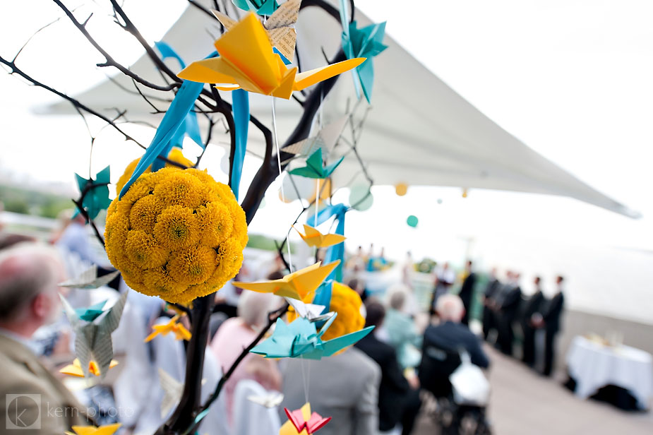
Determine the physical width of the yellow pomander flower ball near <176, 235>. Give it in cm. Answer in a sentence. The breadth of the yellow pomander flower ball near <176, 235> is about 12.6 cm.
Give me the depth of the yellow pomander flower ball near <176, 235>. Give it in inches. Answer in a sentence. From where the picture was taken, the yellow pomander flower ball near <176, 235> is about 14.6 in away.
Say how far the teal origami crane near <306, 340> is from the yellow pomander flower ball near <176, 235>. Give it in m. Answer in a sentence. The 3D distance between the teal origami crane near <306, 340> and the yellow pomander flower ball near <176, 235> comes to 0.179 m.
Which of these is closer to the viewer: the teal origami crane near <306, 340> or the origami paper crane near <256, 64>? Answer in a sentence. Looking at the teal origami crane near <306, 340> and the origami paper crane near <256, 64>, what sits nearer the lens is the origami paper crane.
